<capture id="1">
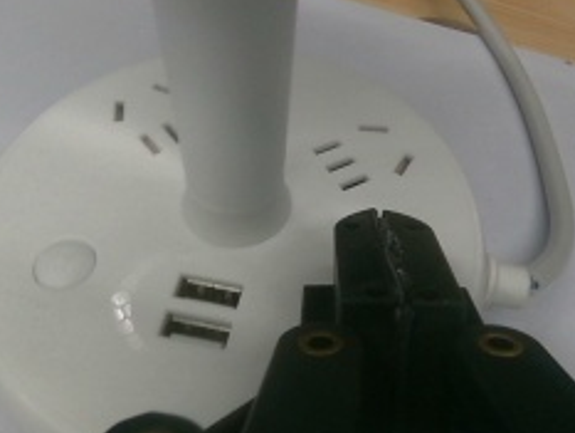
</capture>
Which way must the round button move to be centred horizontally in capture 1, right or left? right
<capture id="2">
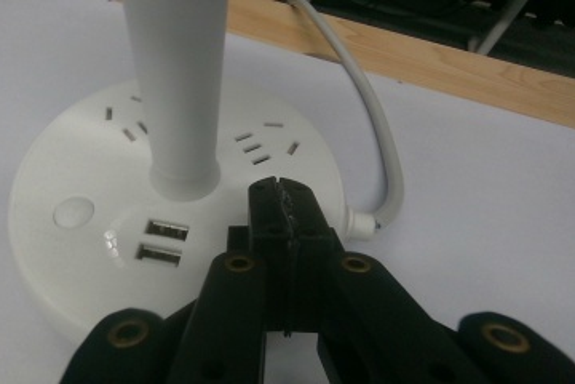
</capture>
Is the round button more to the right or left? left
